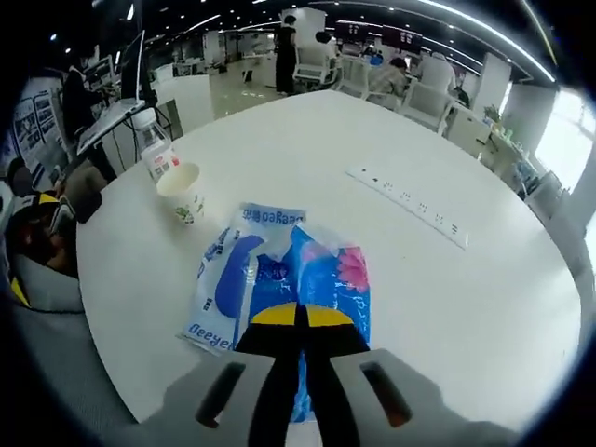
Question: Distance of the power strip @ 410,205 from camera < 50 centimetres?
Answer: yes

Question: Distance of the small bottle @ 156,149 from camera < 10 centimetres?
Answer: no

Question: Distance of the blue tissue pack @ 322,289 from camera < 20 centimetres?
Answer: yes

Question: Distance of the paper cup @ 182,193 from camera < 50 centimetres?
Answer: yes

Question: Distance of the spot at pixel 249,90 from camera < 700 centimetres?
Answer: yes

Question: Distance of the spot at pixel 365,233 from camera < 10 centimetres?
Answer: no

